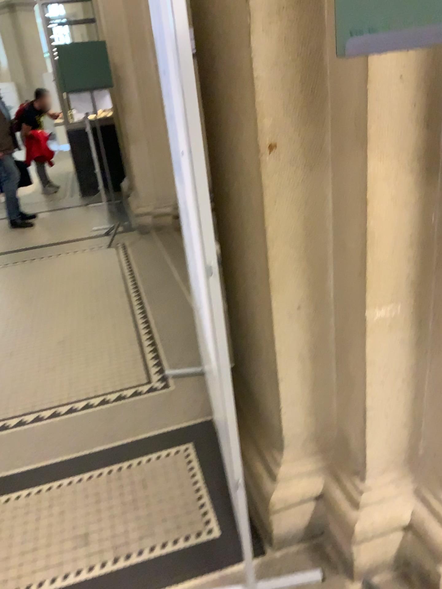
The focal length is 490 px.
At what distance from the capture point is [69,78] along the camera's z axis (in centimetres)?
443

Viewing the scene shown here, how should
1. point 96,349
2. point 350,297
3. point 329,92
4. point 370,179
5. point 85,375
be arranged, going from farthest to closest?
1. point 96,349
2. point 85,375
3. point 350,297
4. point 329,92
5. point 370,179

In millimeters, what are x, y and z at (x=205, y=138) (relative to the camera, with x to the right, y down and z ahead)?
(-54, -495, 1571)

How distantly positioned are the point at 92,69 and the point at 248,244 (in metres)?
3.73

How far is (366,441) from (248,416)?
534 mm

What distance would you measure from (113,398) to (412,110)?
6.39 ft

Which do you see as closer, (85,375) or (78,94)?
(85,375)

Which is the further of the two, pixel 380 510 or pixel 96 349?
pixel 96 349

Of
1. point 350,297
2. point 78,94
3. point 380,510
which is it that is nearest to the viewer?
point 350,297

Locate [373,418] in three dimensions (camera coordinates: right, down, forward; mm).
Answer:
(417, 348, 1354)

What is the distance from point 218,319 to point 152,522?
38.3 inches

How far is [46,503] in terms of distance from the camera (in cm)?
189

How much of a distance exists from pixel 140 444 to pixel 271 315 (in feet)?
3.50

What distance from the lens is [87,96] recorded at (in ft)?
14.7

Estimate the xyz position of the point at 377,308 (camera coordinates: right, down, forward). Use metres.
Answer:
(0.39, 0.04, 1.22)

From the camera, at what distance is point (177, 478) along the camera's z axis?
1923mm

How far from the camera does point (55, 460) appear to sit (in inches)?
82.9

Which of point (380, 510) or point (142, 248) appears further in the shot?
point (142, 248)

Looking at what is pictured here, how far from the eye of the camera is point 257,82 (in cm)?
112

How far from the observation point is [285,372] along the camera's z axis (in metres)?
1.46

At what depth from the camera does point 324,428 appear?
1.56 metres

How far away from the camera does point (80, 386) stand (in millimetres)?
2607

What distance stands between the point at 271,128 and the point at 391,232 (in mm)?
375
